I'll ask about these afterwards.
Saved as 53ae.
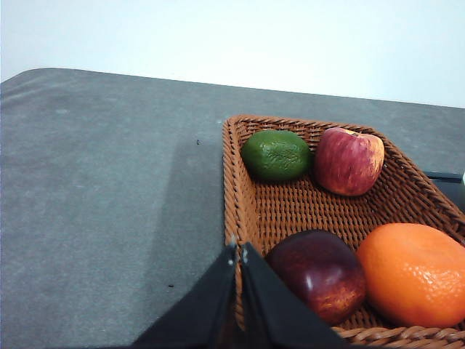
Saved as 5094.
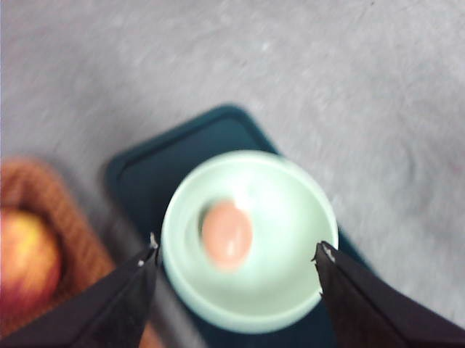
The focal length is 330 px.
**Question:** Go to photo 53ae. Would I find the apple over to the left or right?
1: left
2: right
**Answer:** 2

